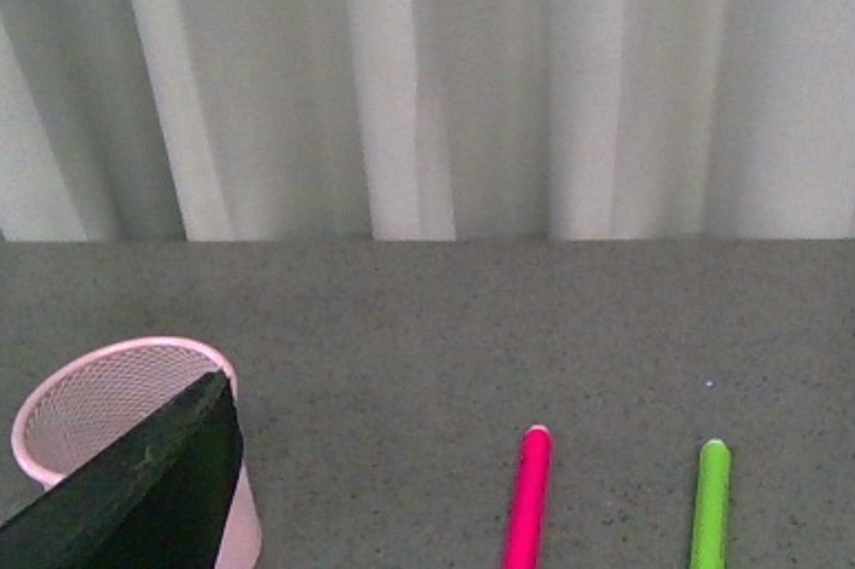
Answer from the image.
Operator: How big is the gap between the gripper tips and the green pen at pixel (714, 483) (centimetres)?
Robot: 37.6 centimetres
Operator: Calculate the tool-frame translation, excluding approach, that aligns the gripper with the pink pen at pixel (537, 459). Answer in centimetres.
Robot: 0.3 centimetres to the right / 27.6 centimetres down
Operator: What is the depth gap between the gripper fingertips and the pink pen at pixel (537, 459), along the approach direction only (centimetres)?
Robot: 25.7 centimetres
